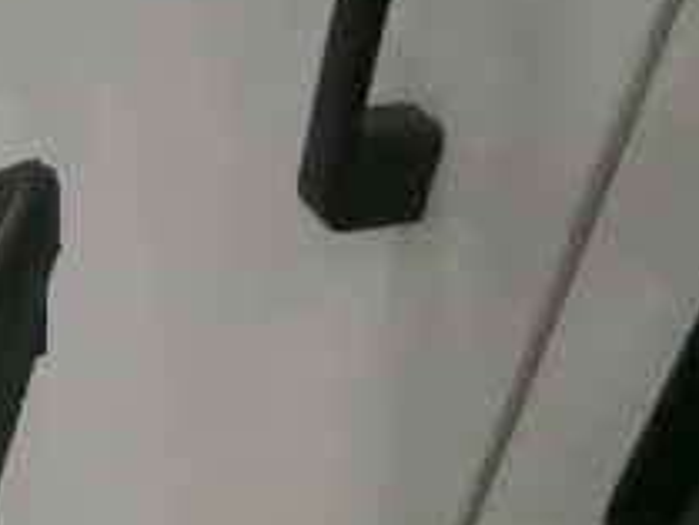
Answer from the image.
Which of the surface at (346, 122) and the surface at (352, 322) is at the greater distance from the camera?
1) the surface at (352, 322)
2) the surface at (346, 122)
1
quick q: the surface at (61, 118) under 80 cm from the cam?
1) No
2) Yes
2
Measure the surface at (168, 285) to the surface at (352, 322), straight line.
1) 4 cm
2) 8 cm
2
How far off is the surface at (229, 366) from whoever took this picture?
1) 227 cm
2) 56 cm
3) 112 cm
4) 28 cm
4
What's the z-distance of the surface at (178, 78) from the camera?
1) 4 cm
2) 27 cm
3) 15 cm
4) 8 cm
2
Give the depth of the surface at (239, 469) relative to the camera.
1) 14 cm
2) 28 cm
2
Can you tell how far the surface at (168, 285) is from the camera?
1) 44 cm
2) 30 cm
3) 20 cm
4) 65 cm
2
